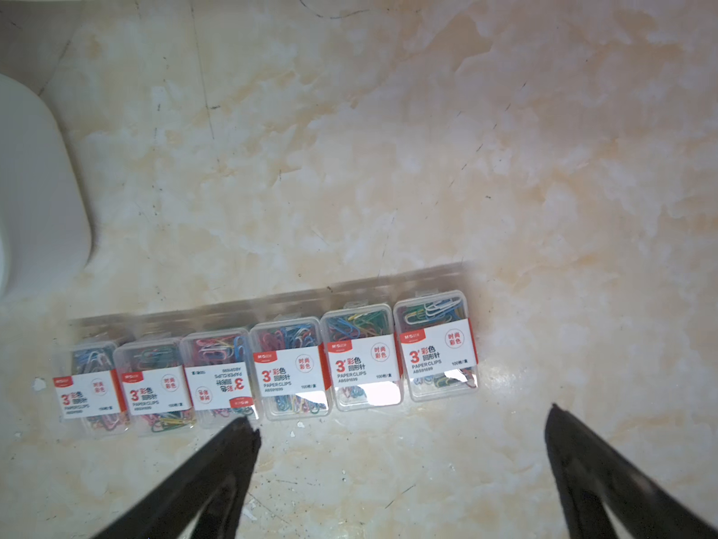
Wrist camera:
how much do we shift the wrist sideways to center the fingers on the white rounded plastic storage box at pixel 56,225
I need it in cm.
Left 23.8 cm
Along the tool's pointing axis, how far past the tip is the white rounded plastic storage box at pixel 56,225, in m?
Approx. 0.129 m
